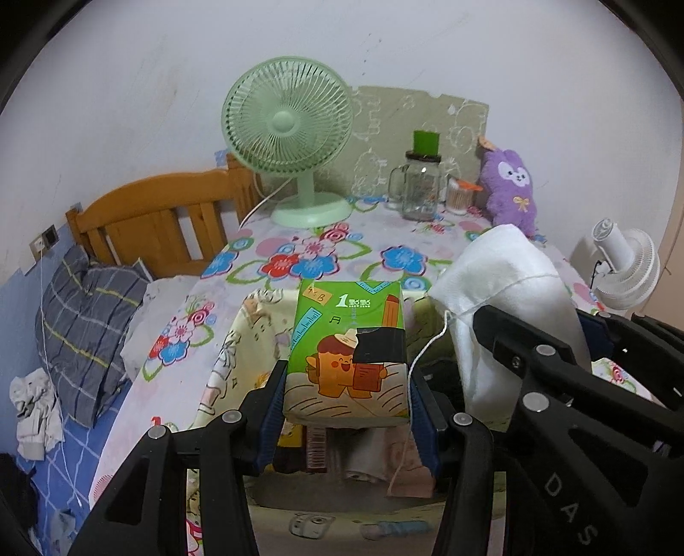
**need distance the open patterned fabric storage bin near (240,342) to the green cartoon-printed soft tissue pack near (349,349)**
Approximately 9 cm

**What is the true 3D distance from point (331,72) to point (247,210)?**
Approximately 42 cm

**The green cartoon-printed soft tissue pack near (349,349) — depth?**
Approximately 11 cm

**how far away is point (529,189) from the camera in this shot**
Approximately 46 cm

